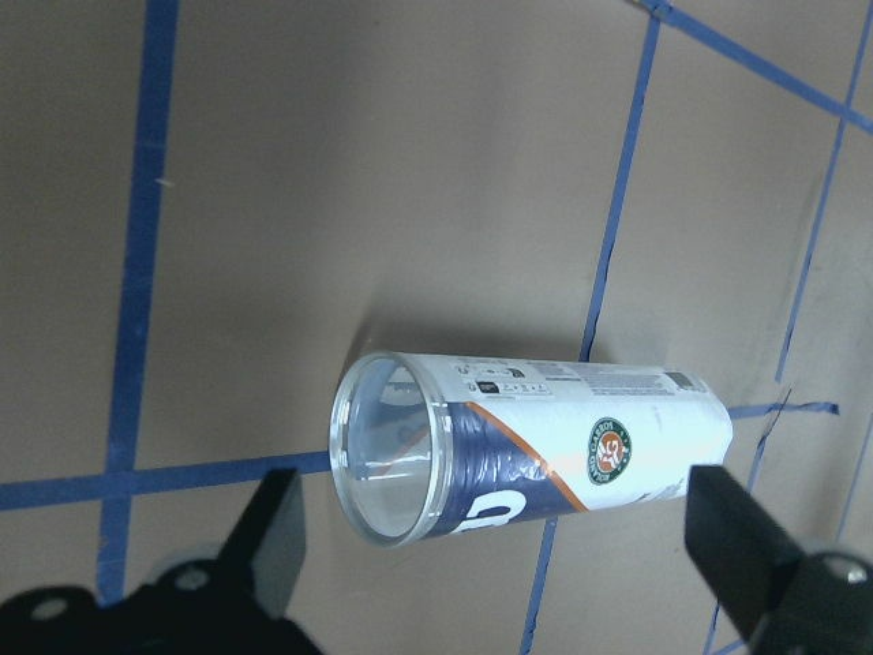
To center on the tube, the arm must translate right.
The approach depth from the fingertips to the tube is about 87 millimeters.
